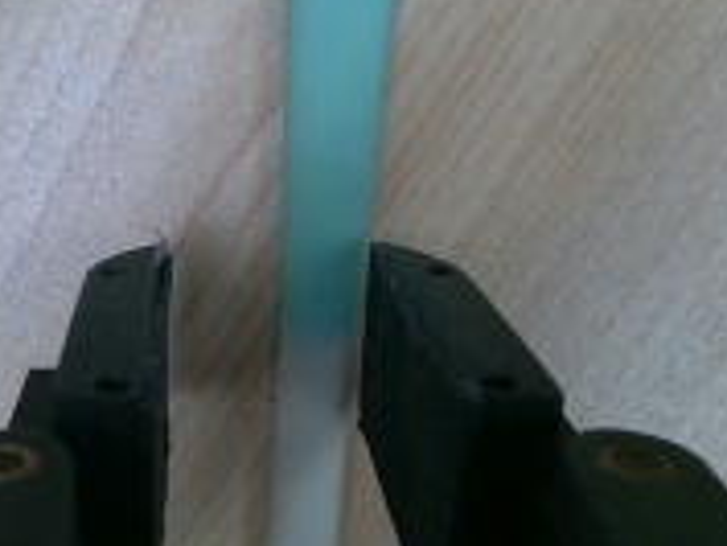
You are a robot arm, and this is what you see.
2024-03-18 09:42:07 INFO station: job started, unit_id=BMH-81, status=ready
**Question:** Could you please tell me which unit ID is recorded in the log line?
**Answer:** The recorded unit ID is BMH-81.

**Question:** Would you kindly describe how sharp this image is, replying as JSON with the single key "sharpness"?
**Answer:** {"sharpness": "blurry"}

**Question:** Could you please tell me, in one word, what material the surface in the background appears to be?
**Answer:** Wood

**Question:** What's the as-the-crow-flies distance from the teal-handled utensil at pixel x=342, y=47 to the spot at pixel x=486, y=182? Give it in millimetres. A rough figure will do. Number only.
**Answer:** 24

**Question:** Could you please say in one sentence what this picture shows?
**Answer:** A long, narrow object that is teal at one end and whitish-grey at the other lies between the two black jaws of a gripper, over a pale, grained surface.

